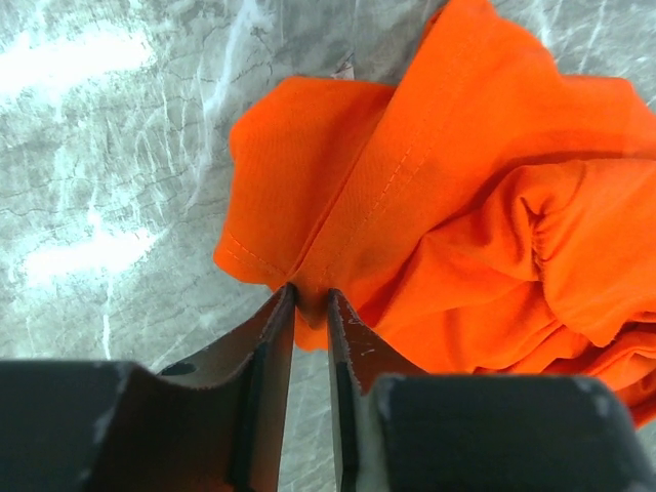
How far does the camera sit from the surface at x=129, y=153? 14.6 centimetres
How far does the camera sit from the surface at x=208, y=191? 16.0 centimetres
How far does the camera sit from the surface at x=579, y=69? 18.5 centimetres
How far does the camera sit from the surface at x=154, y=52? 13.5 centimetres
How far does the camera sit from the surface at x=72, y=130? 13.8 centimetres
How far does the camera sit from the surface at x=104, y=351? 17.5 centimetres
